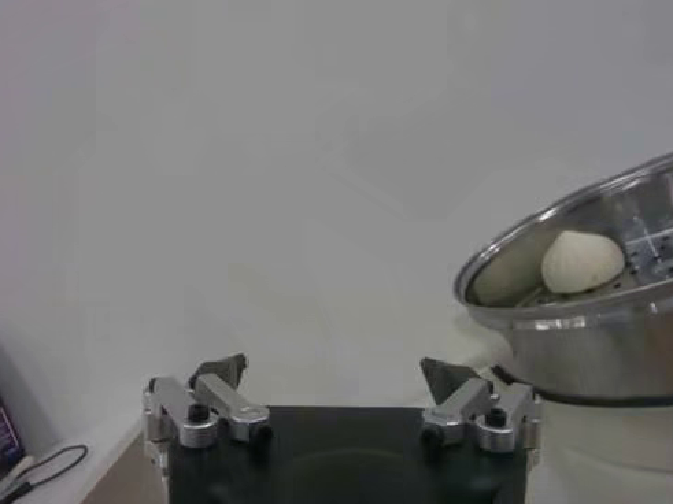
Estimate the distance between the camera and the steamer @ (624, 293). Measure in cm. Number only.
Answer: 25.2
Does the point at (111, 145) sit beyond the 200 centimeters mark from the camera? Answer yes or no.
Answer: no
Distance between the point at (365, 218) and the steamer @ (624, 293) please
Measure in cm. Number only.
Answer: 44.9
